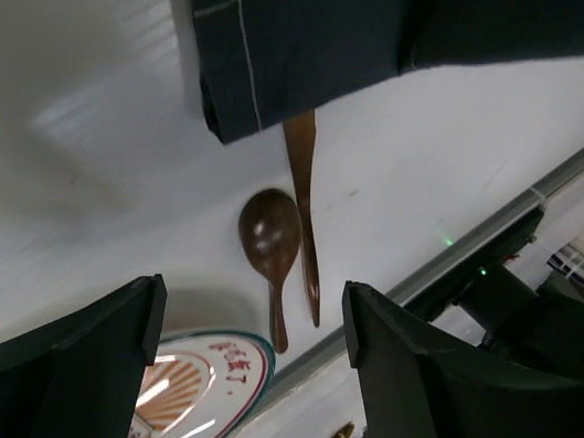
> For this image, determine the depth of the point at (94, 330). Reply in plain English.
Close to 9.3 centimetres.
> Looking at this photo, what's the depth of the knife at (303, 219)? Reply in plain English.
Approximately 22.2 centimetres.
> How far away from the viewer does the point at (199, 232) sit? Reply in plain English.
18.4 centimetres or so.
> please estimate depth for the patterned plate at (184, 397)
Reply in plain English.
The patterned plate at (184, 397) sits about 27.1 centimetres away.
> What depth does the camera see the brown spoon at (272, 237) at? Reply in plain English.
20.2 centimetres from the camera.
